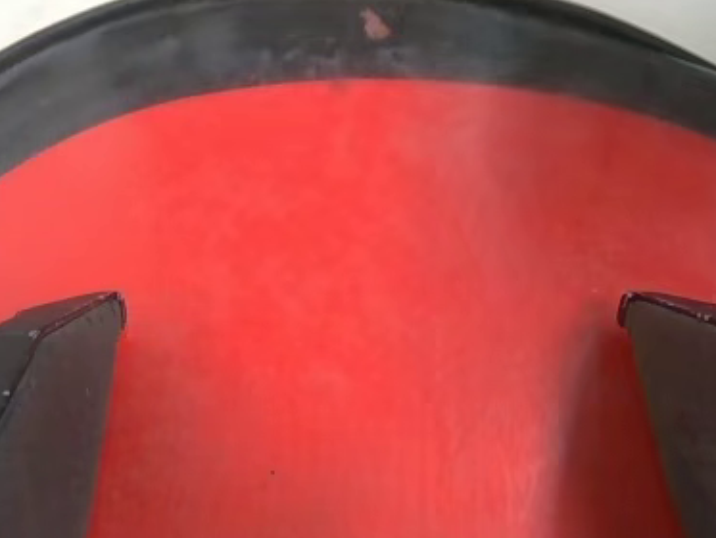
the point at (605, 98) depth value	0.138 meters
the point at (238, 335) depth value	0.109 meters
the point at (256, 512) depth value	0.095 meters
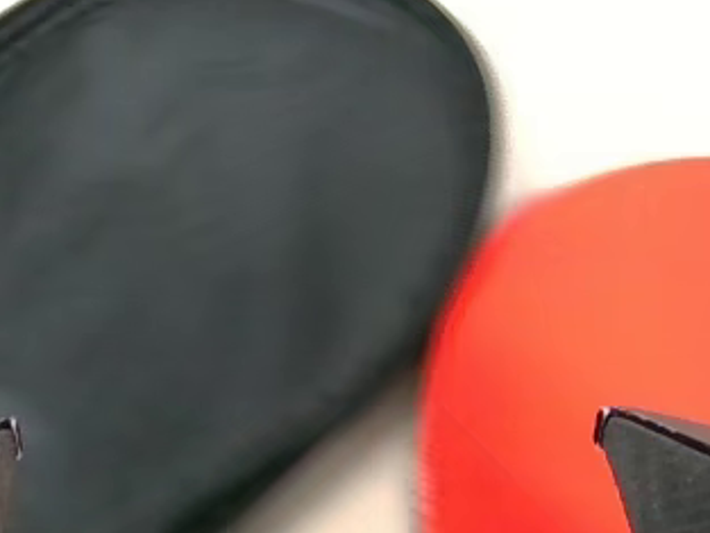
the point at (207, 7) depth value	0.253 meters
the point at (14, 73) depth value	0.243 meters
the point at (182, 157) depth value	0.237 meters
